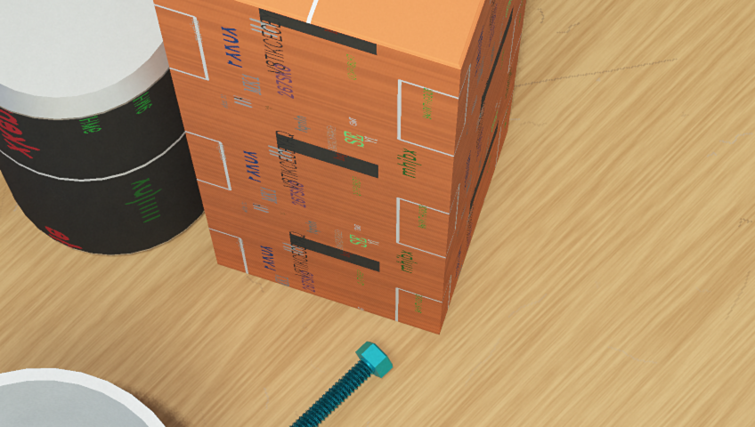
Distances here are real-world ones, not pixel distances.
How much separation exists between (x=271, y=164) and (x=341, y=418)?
0.384 feet

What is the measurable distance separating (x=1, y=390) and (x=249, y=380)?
0.111 m

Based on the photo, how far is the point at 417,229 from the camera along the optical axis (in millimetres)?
576

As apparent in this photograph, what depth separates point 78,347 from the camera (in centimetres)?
66.4

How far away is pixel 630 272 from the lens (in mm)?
670

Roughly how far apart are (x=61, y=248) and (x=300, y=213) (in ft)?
0.347

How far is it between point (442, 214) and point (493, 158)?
0.335 ft

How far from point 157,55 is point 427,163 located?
78 mm

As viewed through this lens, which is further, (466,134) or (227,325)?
(227,325)

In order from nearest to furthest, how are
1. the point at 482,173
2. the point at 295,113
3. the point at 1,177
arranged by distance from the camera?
the point at 295,113
the point at 482,173
the point at 1,177

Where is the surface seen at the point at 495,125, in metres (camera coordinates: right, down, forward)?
(0.032, -0.024, 0.622)

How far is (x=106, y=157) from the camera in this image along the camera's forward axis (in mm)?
590

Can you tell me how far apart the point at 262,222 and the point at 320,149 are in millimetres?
77

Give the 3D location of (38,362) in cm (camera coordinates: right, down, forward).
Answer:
(-9.7, 4.3, 66.3)

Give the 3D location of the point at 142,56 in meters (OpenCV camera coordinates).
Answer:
(-0.057, -0.038, 0.561)

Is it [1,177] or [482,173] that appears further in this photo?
[1,177]

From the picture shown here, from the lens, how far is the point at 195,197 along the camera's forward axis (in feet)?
2.149

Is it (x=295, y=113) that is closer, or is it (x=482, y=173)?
(x=295, y=113)

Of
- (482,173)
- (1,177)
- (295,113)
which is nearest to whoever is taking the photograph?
(295,113)

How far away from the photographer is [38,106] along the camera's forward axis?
0.559 m

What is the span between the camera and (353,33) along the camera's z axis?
1.538 feet

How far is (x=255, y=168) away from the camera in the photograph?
0.573 meters

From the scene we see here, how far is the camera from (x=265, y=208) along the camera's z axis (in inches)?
23.73
